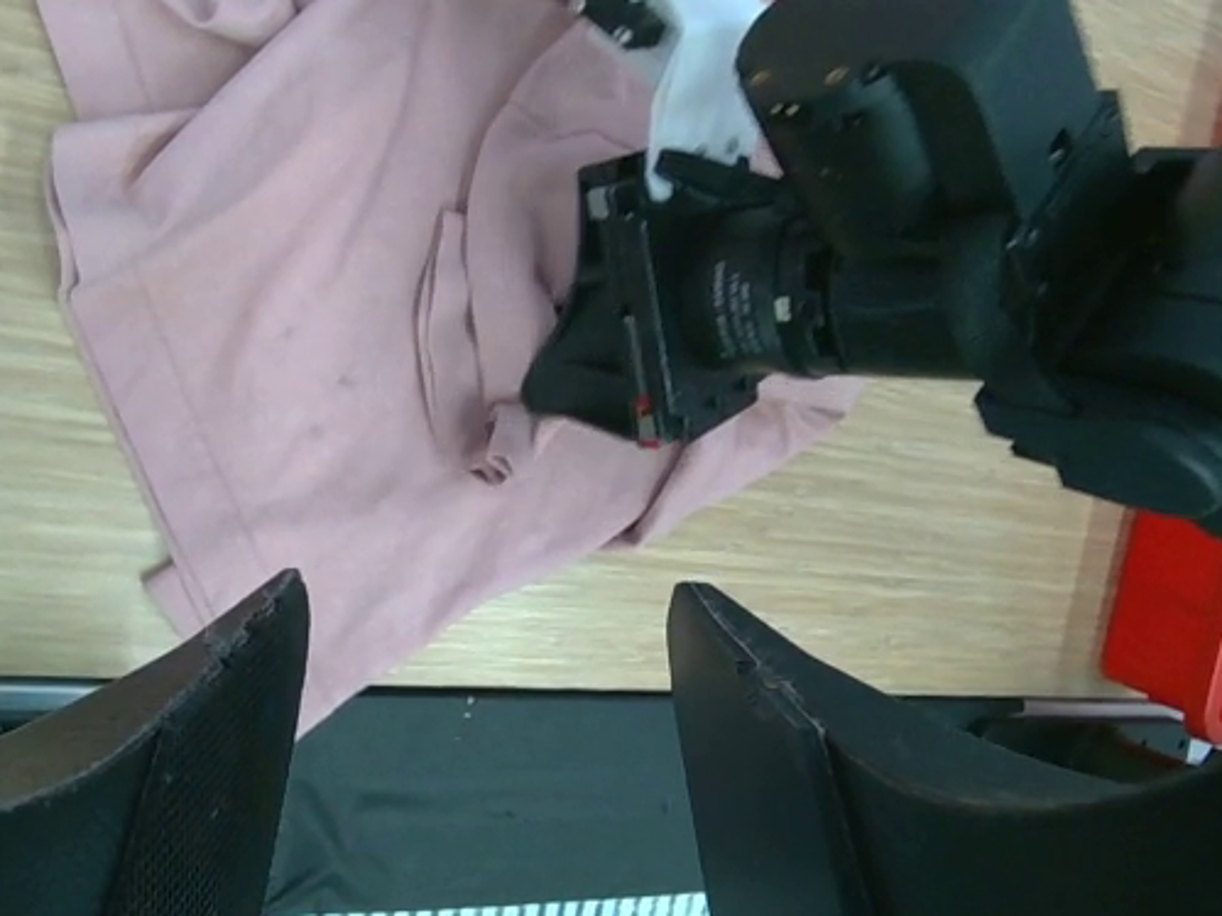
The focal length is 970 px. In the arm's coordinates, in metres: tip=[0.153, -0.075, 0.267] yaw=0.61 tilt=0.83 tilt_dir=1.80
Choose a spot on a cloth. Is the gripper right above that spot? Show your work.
Cloth: pixel (314, 209)
Where the gripper would land: (255, 456)
Gap right in the image ≈ 0.025 m
Gap up in the image ≈ 0.099 m
Image right, in the arm's axes = (cos(yaw), sin(yaw)) = (cos(0.61), sin(0.61)) = (0.820, 0.573)
Image up, in the arm's axes = (-sin(yaw), cos(yaw)) = (-0.573, 0.820)
Move = gap right × image right + gap up × image up = 0.025 × (0.820, 0.573) + 0.099 × (-0.573, 0.820) = (-0.036, 0.096) m
Target = tip + move = (0.153, -0.075) + (-0.036, 0.096) = (0.117, 0.021) m
Distance to move = √((-0.036)² + 0.096²) = 0.103 m
Lined up (within 0.02 m)? 0.103 ≥ 0.02, so no
